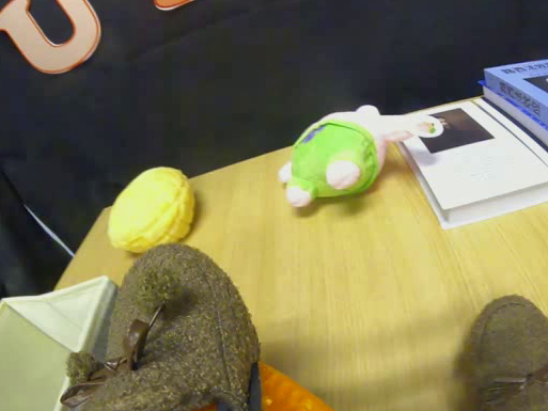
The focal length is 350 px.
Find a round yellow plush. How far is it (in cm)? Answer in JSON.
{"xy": [153, 205], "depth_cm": 52.7}
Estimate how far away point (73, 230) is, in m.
1.08
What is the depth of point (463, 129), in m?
0.42
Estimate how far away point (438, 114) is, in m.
0.48
